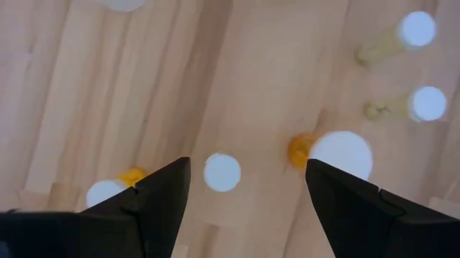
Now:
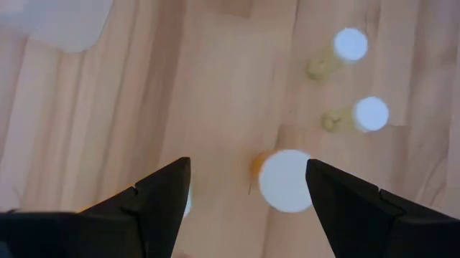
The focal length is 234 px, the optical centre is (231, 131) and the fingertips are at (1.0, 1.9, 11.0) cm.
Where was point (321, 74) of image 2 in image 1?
[371, 61]
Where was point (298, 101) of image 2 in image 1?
[343, 86]
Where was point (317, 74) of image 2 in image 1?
[367, 60]
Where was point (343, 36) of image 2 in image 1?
[411, 19]
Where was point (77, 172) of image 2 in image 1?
[114, 141]
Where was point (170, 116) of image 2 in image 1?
[213, 90]
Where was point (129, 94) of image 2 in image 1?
[173, 63]
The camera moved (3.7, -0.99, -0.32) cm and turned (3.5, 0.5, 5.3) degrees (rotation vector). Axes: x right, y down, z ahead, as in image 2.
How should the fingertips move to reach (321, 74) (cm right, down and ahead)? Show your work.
Match in image 1: (371, 61)
Lens distortion: small
Corrected for the turn = (371, 61) rotated by (-3.5, -0.5, -5.3) degrees = (360, 64)
Disparity in x = 360 - 321 = 39 px
Pixels from centre = 360 - 231 = 129 px
Depth = (focal length * move right - pixels from centre * move ahead) / disparity = (234 * 3.7 - 129 * (-0.32)) / 39 = (865.8 - (-41.28)) / 39 = 907.08 / 39 = 23.3 cm
Right of the camera = (x - centre x) * depth / focal length = (321 - 231) * 23.3 / 234 = 9.0 cm
Down from the camera = (y - centre y) * depth / focal length = (74 - 131) * 23.3 / 234 = -5.7 cm
Offset = (right, down, depth) - fingertips = (9.0, -5.7, 23.3) - (1.0, 1.9, 11.0) = (8.0, -7.6, 12.3) cm
Between the fingers? no
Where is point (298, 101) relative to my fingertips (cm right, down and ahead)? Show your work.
Match in image 1: (343, 86)
Lens distortion: small
Corrected for the turn = (343, 86) rotated by (-3.5, -0.5, -5.3) degrees = (335, 91)
Disparity in x = 335 - 298 = 37 px
Pixels from centre = 335 - 231 = 104 px
Depth = (focal length * move right - pixels from centre * move ahead) / disparity = (234 * 3.7 - 104 * (-0.32)) / 37 = (865.8 - (-33.28)) / 37 = 899.08 / 37 = 24.3 cm
Right of the camera = (x - centre x) * depth / focal length = (298 - 231) * 24.3 / 234 = 7.0 cm
Down from the camera = (y - centre y) * depth / focal length = (101 - 131) * 24.3 / 234 = -3.1 cm
Offset = (right, down, depth) - fingertips = (7.0, -3.1, 24.3) - (1.0, 1.9, 11.0) = (6.0, -5.0, 13.3) cm
Between the fingers? no
